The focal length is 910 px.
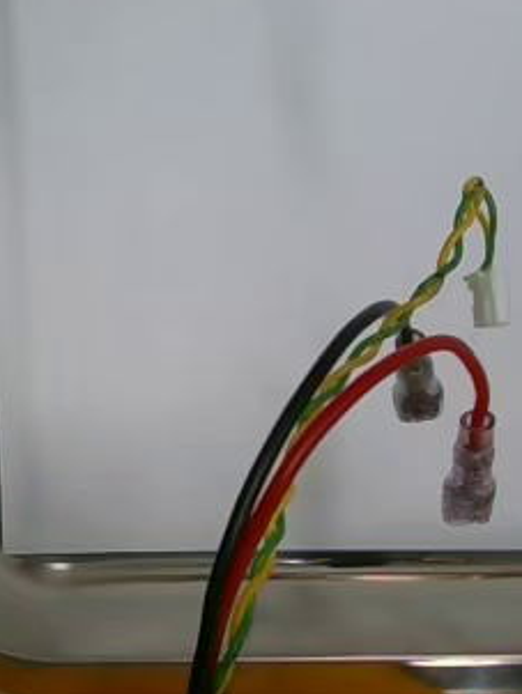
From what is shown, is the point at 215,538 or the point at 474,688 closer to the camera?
the point at 474,688

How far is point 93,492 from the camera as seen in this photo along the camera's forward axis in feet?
0.706

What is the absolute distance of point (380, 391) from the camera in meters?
0.212

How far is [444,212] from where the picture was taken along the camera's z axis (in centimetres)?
20.3

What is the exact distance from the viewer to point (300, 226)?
202 mm

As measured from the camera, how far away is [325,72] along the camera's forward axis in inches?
7.70

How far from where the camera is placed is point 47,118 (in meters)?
0.196

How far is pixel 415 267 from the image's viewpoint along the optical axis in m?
0.206

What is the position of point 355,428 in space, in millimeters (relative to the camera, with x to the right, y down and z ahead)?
(22, 19, 213)

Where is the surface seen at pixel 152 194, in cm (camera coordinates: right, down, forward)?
(-2.4, -3.3, 20.0)

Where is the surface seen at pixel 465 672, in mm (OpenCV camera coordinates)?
(45, 71, 197)

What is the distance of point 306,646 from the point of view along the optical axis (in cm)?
19.9

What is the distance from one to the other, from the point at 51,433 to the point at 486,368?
102mm

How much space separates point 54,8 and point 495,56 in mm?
92

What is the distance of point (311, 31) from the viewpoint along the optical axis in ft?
0.635

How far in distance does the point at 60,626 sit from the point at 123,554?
0.079 ft

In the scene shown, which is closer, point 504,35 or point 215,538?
point 504,35

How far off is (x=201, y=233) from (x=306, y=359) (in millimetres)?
37

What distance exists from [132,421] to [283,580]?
0.053m

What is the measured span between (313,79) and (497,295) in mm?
61
